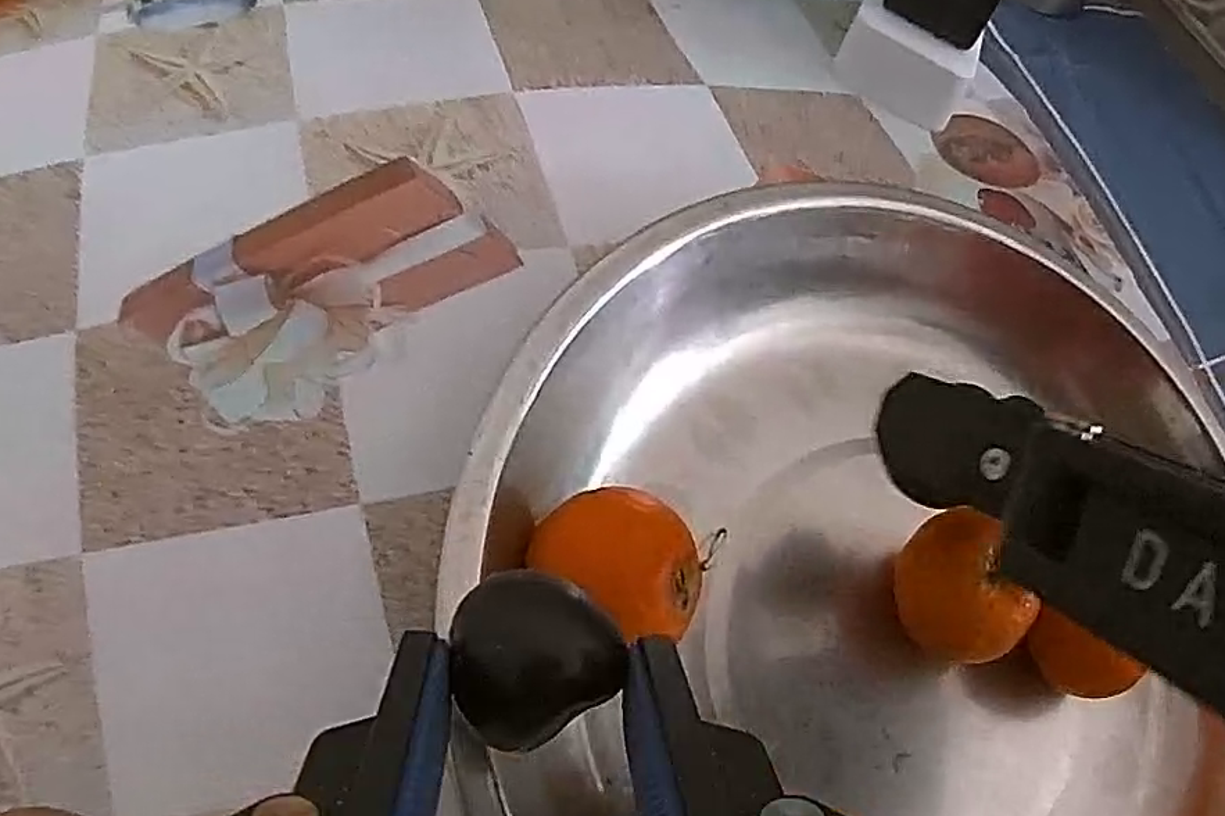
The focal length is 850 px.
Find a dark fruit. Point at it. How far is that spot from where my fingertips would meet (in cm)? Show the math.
Where the fingertips would meet: at (524, 653), depth: about 13.1 cm
Dark fruit: at (534, 661), depth: about 11.2 cm
Ahead = object depth - fingertip depth = 11.2 - 13.1 = -1.9 cm
Right of the fingertips: about 0.1 cm
Down from the fingertips: about -0.4 cm
Straight-line distance = sqrt(ahead^2 + right^2 + down^2) = sqrt((-1.9)^2 + 0.1^2 + (-0.4)^2) = 1.9 cm
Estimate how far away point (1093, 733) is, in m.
0.180
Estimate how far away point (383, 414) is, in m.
0.197
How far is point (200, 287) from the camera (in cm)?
20.6
